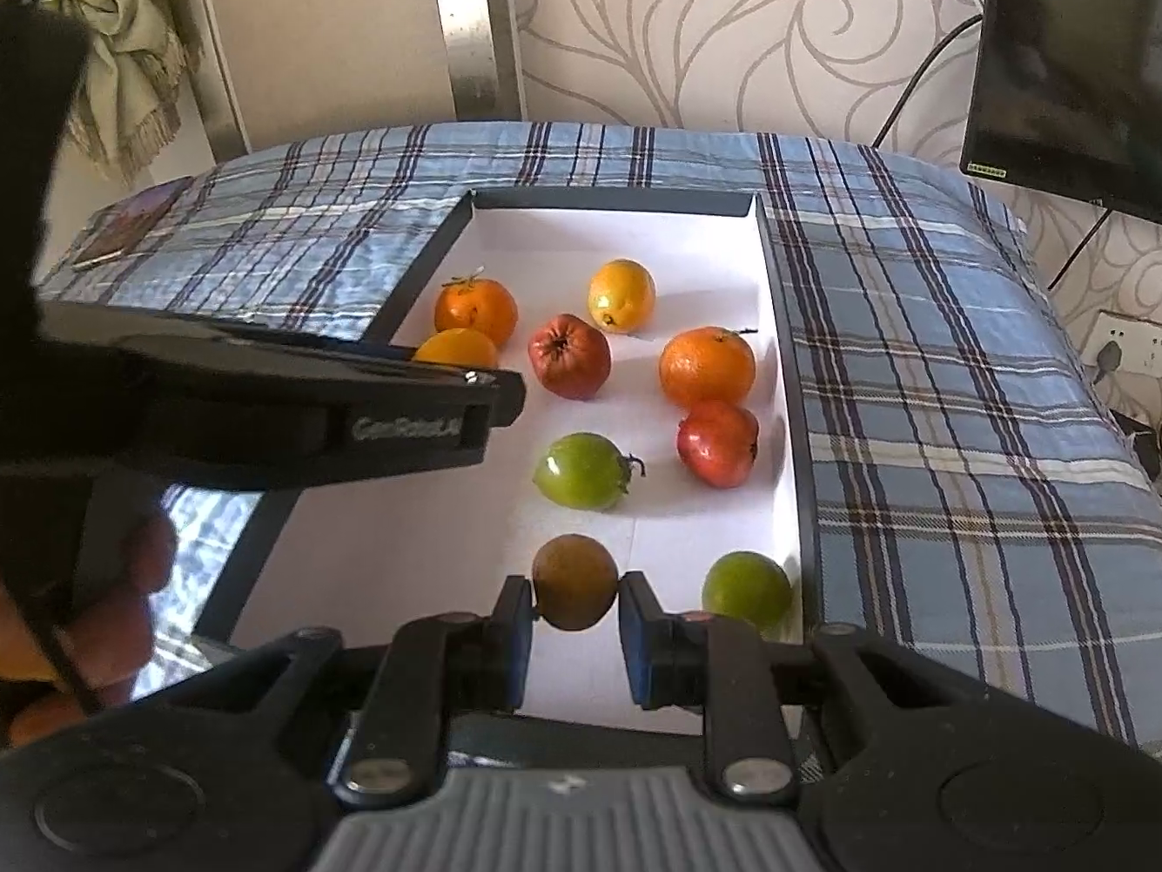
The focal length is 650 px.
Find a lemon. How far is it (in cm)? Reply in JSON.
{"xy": [621, 295], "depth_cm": 29.2}
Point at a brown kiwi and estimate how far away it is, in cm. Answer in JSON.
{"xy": [575, 583], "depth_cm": 13.3}
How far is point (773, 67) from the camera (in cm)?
54.2
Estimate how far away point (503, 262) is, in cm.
36.5
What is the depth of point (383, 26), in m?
0.534
